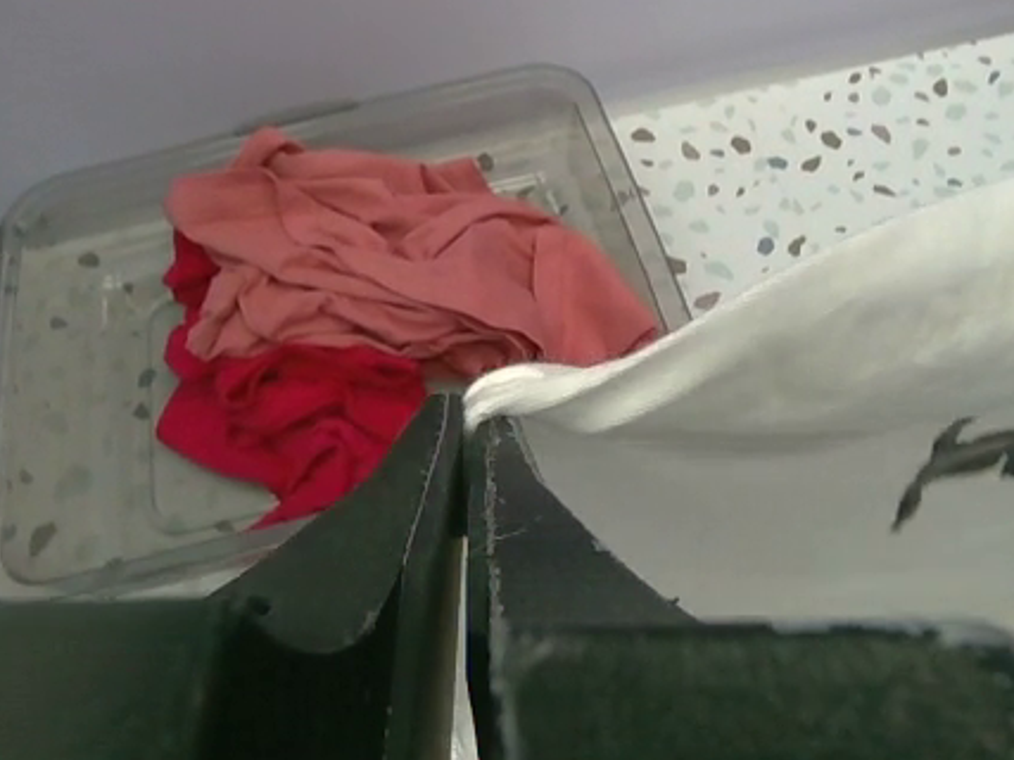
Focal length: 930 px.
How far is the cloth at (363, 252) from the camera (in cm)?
61.6
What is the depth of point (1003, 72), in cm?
75.8
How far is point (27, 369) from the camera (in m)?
0.663
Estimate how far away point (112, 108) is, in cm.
67.1
